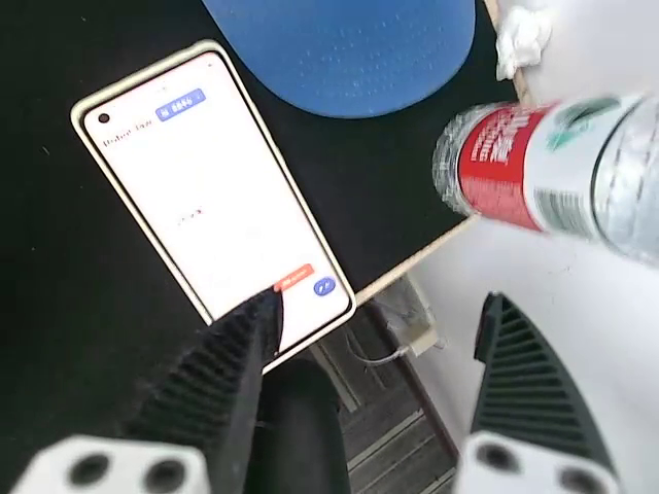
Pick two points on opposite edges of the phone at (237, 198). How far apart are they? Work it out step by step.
Real size ≈ 7.7 cm
Opposite edges: (155, 246), (287, 170)
Apparent size = sqrt((287 - 155)^2 + (246 - 170)^2) = 152 px
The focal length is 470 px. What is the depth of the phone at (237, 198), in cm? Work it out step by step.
Depth = focal length * real size / apparent size = 470 * 7.7 / 152 = 23.8 cm
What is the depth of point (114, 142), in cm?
21.7
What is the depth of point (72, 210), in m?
0.220
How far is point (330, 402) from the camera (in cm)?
75.1
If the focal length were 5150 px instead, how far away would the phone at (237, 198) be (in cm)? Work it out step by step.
Depth = focal length * real size / apparent size = 5150 * 7.7 / 152 = 260.9 cm
